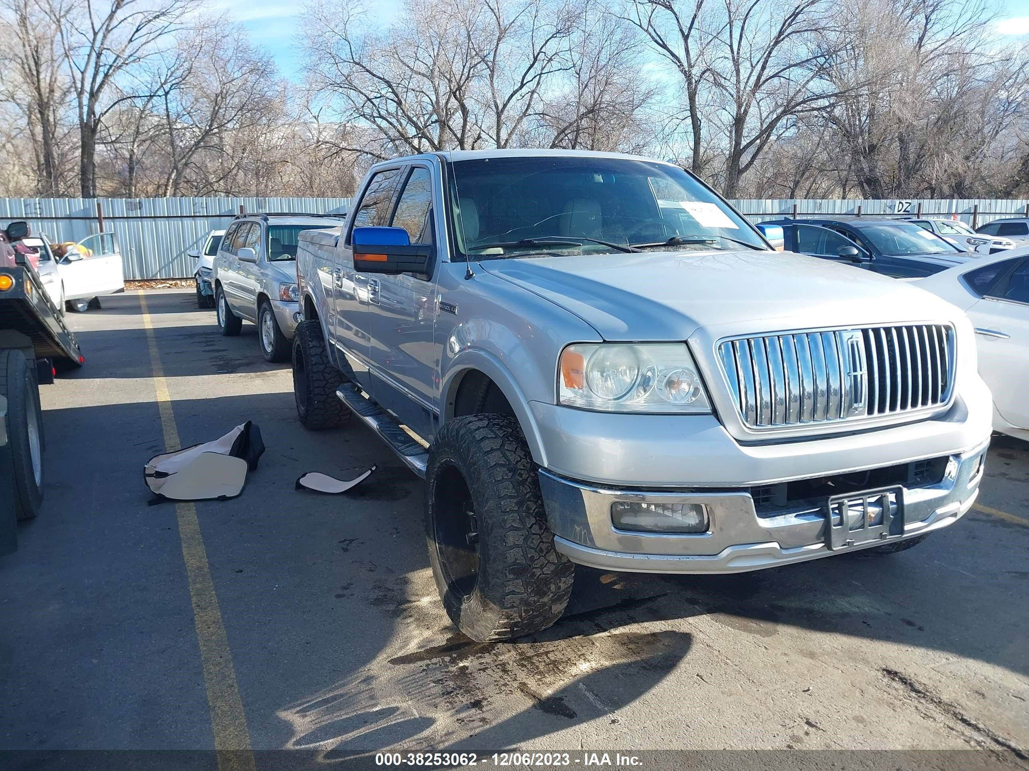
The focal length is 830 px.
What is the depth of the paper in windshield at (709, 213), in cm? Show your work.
Opposite edges: (679, 203), (738, 227)
Physical size ≈ 34.9 cm
Size in the image = √((738 − 679)² + (227 − 203)²) = 64 px
Depth = focal length × physical size ÷ size in the image = 830 × 34.9 ÷ 64 = 452.6 cm
